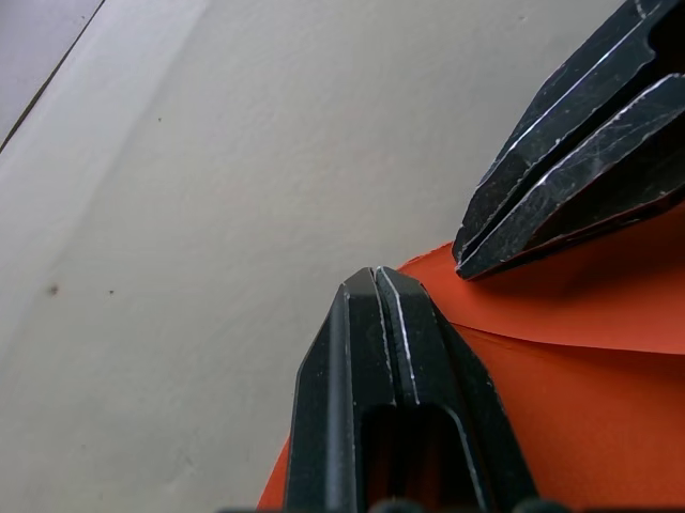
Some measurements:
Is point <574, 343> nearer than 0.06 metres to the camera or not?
No.

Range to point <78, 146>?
0.139 metres.

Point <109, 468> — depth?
0.096 metres.

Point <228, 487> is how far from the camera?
0.093 metres.

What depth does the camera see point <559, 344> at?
0.087 metres.

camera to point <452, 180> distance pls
0.110 metres.

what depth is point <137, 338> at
0.109 metres.

